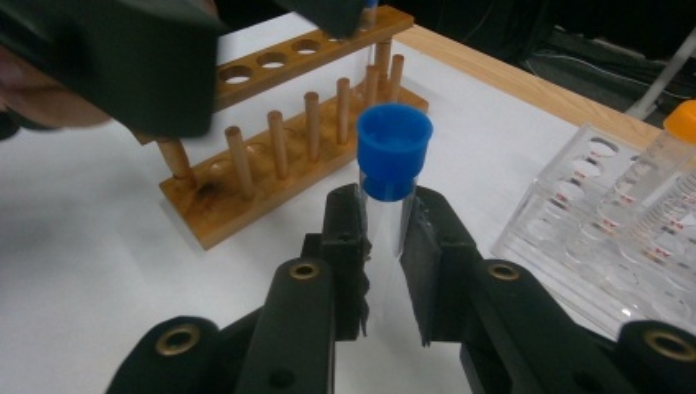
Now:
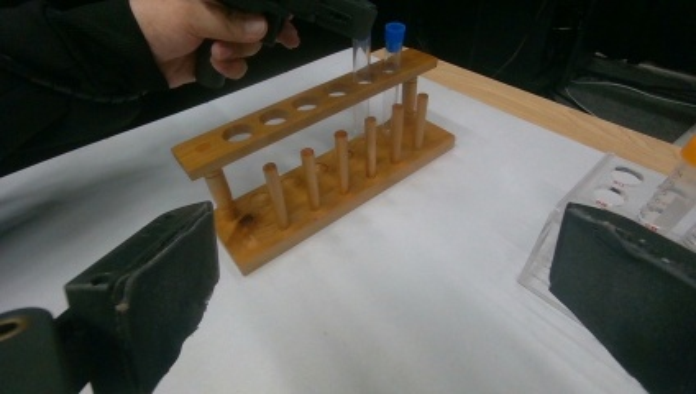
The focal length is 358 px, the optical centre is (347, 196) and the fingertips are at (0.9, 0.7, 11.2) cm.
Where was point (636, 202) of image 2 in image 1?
[611, 173]
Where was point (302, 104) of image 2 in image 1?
[268, 61]
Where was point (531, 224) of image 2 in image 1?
[504, 194]
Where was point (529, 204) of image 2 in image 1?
[501, 174]
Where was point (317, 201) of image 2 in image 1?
[285, 169]
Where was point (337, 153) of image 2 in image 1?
[307, 117]
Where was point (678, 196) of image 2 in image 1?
[651, 168]
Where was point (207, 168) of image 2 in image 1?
[159, 132]
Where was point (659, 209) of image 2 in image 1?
[634, 180]
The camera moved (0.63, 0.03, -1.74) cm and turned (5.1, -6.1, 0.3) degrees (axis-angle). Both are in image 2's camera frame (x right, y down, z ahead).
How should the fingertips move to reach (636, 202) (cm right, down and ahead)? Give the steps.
In image 1: (611, 173)
Lens distortion: small
Without the rotation = (611, 173) rotated by (-5.1, 6.1, -0.3) degrees = (674, 203)
Shift in x = 674 - 636 = 38 px
Pixels from centre = 674 - 347 = 327 px
Depth = (focal length * move right - pixels from centre * move ahead) / shift = (358 * 0.63 - 327 * (-1.74)) / 38 = (225.54 - (-568.98)) / 38 = 794.52 / 38 = 20.9 cm
Right of the camera = (x - centre x) * depth / focal length = (636 - 347) * 20.9 / 358 = 16.9 cm
Down from the camera = (y - centre y) * depth / focal length = (202 - 196) * 20.9 / 358 = 0.4 cm
Offset = (right, down, depth) - fingertips = (16.9, 0.4, 20.9) - (0.9, 0.7, 11.2) = (16.0, -0.3, 9.7) cm
Between the fingers? no
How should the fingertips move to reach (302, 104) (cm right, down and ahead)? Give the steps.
In image 1: (268, 61)
Lens distortion: small
Without the rotation = (268, 61) rotated by (-5.1, 6.1, -0.3) degrees = (308, 99)
Shift in x = 308 - 302 = 6 px, too small to triangulate
Estimated depth ~ 28.9 cm
Right of the camera = (x - centre x) * depth / focal length = (302 - 347) * 28.9 / 358 = -3.6 cm
Down from the camera = (y - centre y) * depth / focal length = (104 - 196) * 28.9 / 358 = -7.4 cm
Offset = (right, down, depth) - fingertips = (-3.6, -7.4, 28.9) - (0.9, 0.7, 11.2) = (-4.5, -8.1, 17.7) cm
Between the fingers? no
